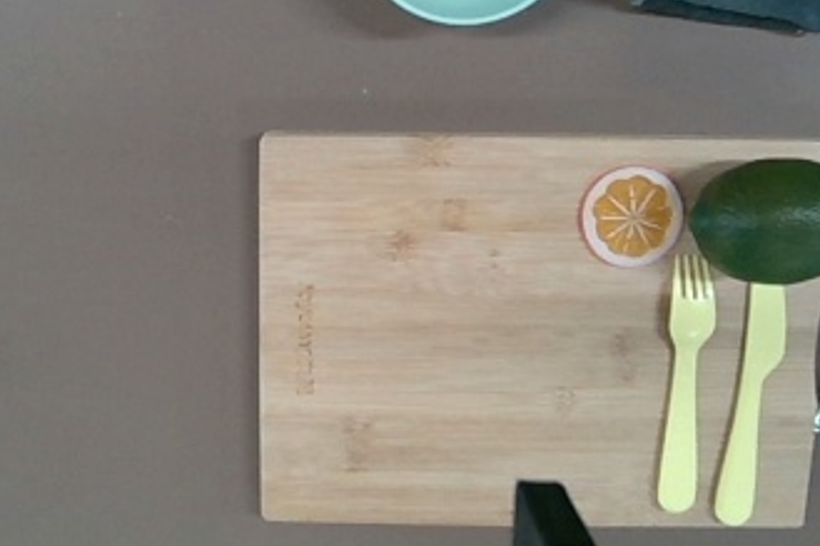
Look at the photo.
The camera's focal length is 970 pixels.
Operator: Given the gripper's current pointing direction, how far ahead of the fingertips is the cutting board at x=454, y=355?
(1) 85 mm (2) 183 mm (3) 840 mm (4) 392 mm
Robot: 4
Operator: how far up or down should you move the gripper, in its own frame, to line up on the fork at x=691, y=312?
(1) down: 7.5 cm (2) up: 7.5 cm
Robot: 1
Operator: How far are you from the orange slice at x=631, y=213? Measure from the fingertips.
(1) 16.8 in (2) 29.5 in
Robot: 1
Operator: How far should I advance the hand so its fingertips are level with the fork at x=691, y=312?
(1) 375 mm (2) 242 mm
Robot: 1
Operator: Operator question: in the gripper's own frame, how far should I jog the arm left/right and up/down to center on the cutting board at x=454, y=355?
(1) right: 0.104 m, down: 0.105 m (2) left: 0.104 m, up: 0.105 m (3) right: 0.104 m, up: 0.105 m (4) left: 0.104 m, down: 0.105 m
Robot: 1
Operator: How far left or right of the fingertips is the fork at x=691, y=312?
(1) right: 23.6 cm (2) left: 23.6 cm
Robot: 1
